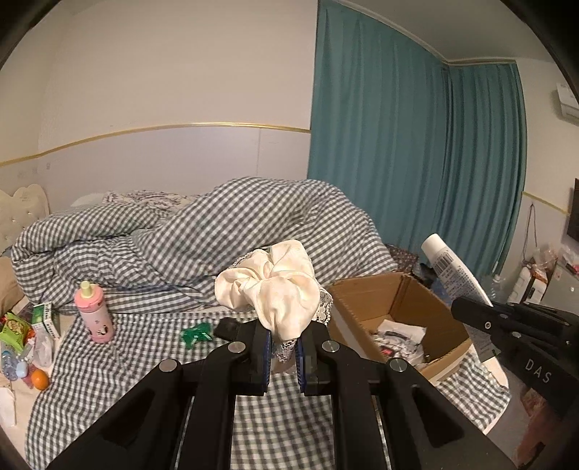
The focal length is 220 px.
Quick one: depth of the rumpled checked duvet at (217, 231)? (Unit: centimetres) About 52.4 centimetres.
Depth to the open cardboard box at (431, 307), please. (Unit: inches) About 16.3 inches.
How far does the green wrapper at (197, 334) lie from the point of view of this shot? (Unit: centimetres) About 46.4 centimetres.
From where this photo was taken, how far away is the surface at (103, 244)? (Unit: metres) About 0.493 metres.
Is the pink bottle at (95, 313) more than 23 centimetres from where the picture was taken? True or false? True.
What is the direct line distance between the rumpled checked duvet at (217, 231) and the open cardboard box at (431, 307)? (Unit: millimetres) About 539 millimetres.
